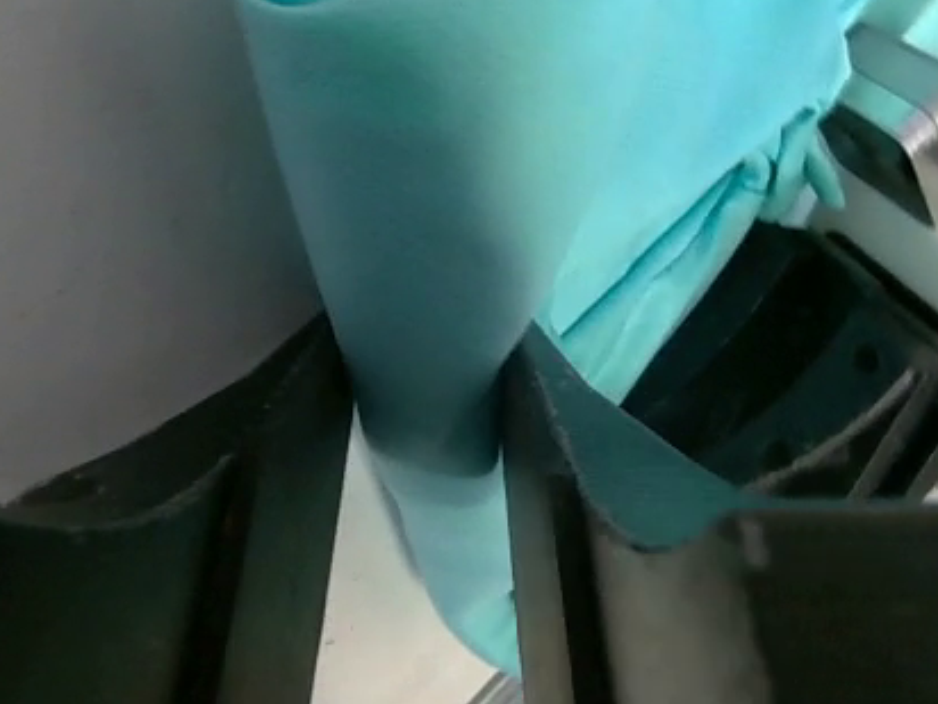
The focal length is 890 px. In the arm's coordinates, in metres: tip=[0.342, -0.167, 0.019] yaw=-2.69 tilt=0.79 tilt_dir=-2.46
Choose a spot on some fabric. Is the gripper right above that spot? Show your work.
Fabric: at (545, 28)
Where the gripper would land: (423, 328)
Offset right in the picture ~ 0.005 m
Offset up in the picture ~ 0.062 m
Picture right, in the arm's axes = (cos(yaw), sin(yaw)) = (cos(-2.69), sin(-2.69)) = (-0.900, -0.436)
Picture up, in the arm's axes = (-sin(yaw), cos(yaw)) = (0.436, -0.900)
Move = offset right * picture right + offset up * picture up = 0.005 * (-0.900, -0.436) + 0.062 * (0.436, -0.900) = (0.023, -0.058) m
Target = tip + move = (0.342, -0.167) + (0.023, -0.058) = (0.365, -0.225) m
Length of the move = sqrt(0.023**2 + (-0.058)**2) = 0.062 m
Lined up (within 0.02 m)? 0.062 >= 0.02, so no
